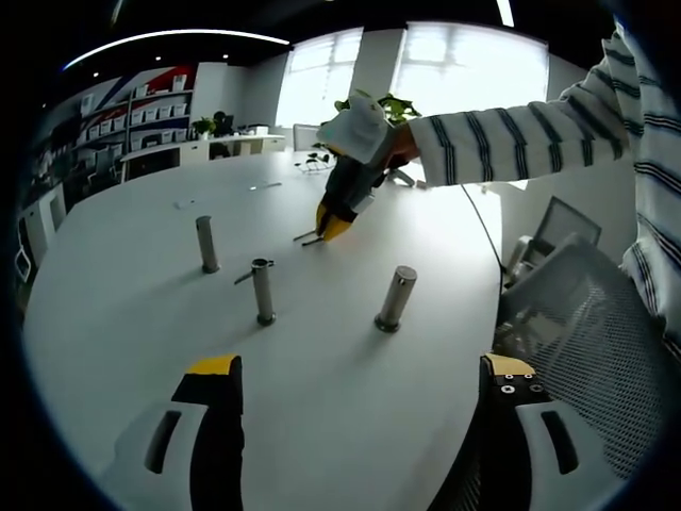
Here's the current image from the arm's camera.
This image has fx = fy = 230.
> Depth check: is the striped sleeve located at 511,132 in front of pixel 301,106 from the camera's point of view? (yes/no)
Yes
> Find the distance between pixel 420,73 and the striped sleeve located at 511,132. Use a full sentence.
From pixel 420,73 to the striped sleeve located at 511,132 it is 105.7 in.
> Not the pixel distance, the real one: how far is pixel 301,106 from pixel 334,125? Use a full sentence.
The 3D distance between pixel 301,106 and pixel 334,125 comes to 152.2 in.
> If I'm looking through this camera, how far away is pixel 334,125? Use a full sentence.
The camera sees pixel 334,125 at a depth of 8.6 in.
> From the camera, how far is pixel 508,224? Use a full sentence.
The image puts pixel 508,224 at a depth of 76.4 in.
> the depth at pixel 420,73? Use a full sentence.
From the lens, pixel 420,73 is about 74.1 in away.
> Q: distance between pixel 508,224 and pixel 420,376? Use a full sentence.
The direct distance between pixel 508,224 and pixel 420,376 works out to 93.7 in.
